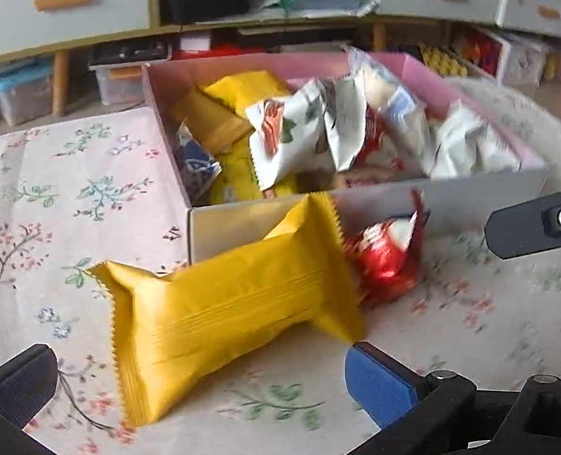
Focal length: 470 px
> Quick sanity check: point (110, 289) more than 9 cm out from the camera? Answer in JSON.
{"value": true}
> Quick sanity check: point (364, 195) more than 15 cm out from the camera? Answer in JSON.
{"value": true}
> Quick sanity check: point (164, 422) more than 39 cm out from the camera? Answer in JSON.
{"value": false}
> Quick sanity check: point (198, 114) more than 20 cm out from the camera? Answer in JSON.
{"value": true}
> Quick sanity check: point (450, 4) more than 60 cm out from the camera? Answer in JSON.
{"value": true}
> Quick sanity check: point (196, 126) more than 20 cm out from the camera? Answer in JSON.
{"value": true}
